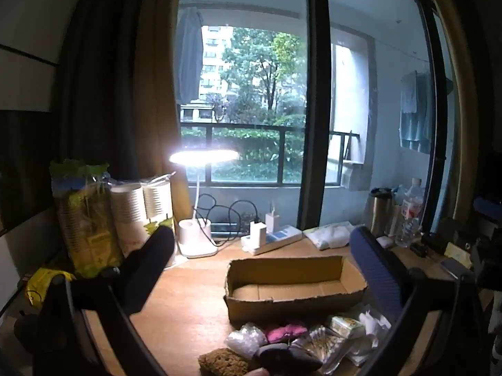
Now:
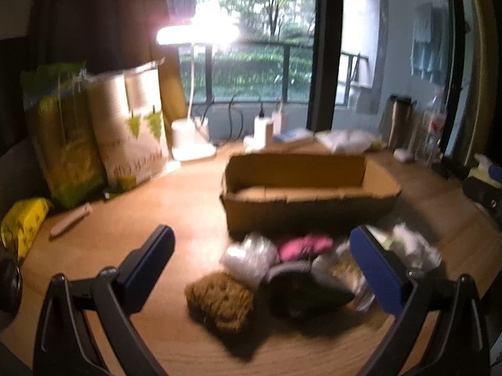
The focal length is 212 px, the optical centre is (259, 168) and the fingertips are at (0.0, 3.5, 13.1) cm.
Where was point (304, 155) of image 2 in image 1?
[291, 259]
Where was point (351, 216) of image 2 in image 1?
[325, 308]
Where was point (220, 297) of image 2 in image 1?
[225, 364]
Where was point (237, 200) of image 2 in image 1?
[236, 300]
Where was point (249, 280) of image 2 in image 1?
[245, 354]
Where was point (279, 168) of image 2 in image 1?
[270, 269]
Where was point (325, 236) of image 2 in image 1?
[301, 325]
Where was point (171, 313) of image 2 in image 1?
[188, 373]
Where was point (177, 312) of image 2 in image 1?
[192, 373]
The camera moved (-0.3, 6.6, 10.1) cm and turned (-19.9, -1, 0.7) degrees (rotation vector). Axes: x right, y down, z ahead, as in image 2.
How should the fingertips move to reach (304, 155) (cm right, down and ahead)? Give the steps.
Match in image 1: (291, 259)
Lens distortion: too large to triangulate
Depth by eye ≈ 36.8 cm
Right of the camera = (x − centre x) × depth / focal length = (304 − 259) × 36.8 / 212 = 7.8 cm
Down from the camera = (y − centre y) × depth / focal length = (155 − 168) × 36.8 / 212 = -2.3 cm
Offset = (right, down, depth) − fingertips = (7.8, -2.3, 36.8) − (0.0, 3.5, 13.1) = (7.8, -5.8, 23.7) cm
Between the fingers? no
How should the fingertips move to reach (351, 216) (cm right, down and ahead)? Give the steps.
Match in image 1: (325, 308)
Lens distortion: too large to triangulate
Depth by eye ≈ 27.6 cm
Right of the camera ≈ 13.1 cm
Down from the camera ≈ 6.8 cm
Offset = (right, down, depth) − fingertips = (13.1, 6.8, 27.6) − (0.0, 3.5, 13.1) = (13.1, 3.3, 14.5) cm
Between the fingers? no
